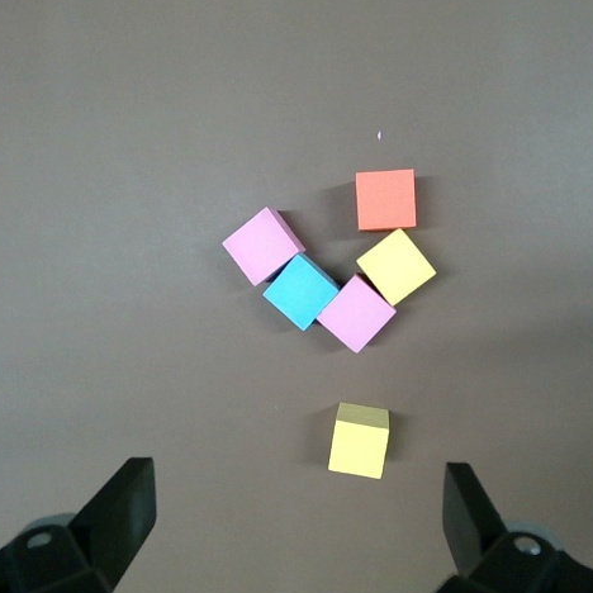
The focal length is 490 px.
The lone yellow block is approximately 61mm in width.
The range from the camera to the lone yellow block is 542mm.
